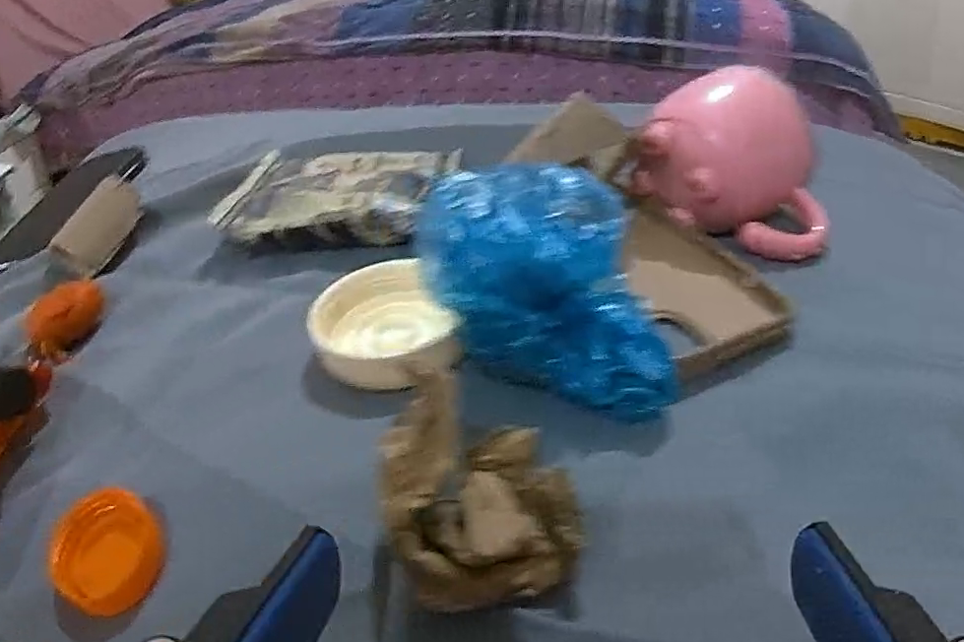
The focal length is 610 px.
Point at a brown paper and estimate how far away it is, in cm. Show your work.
Location: (486, 530)
Opposite edges: (434, 373), (510, 601)
Apparent size = √((510 − 434)² + (601 − 373)²) = 240 px
Physical size ≈ 5.4 cm
Distance = focal length × physical size / apparent size = 610 × 5.4 / 240 = 13.7 cm
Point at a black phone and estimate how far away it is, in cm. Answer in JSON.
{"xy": [81, 183], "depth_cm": 33.9}
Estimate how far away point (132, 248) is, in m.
0.28
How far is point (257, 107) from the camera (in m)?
1.07
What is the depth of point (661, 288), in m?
0.24
